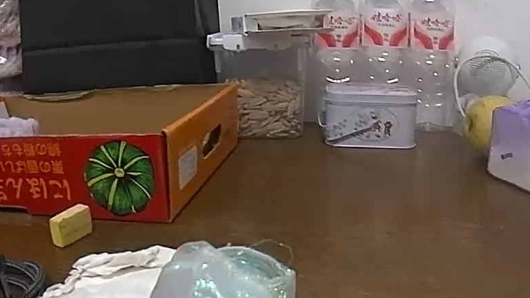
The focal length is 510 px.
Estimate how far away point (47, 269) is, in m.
0.327
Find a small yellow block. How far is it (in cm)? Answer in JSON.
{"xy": [70, 223], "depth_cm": 35.5}
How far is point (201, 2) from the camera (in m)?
0.566
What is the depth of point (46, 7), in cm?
59.7
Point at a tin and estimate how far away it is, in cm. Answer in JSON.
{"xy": [369, 124], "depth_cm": 53.9}
